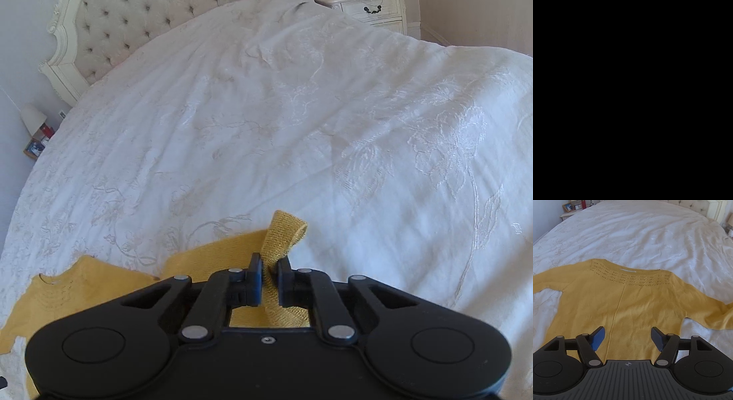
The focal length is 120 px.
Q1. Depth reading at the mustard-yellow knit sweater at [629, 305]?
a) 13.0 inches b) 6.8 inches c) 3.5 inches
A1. a) 13.0 inches

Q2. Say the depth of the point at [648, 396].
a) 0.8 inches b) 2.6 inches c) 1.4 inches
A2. c) 1.4 inches

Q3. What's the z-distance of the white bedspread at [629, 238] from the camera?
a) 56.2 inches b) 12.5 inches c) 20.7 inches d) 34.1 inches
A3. c) 20.7 inches

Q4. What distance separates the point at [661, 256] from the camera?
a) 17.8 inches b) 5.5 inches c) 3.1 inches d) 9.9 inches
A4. a) 17.8 inches

